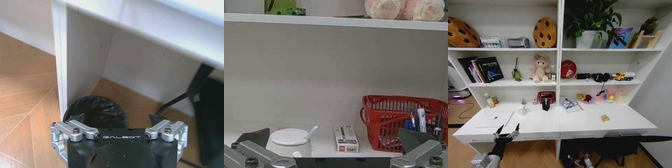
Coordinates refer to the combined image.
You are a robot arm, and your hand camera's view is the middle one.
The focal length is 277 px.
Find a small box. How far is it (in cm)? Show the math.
Position in the image: (345, 139)
Edge pixels: (335, 140), (356, 138)
Span in pixels = √((356 - 335)² + (140 - 138)²) = 21 px
Real span ≈ 6.0 cm
Distance from the camera = focal length × real span / span in pixels = 277 × 6.0 / 21 = 79.1 cm
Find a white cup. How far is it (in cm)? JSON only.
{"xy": [290, 141], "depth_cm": 54.4}
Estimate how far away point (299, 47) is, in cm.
86.7
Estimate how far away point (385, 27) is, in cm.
61.1
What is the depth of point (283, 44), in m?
0.87
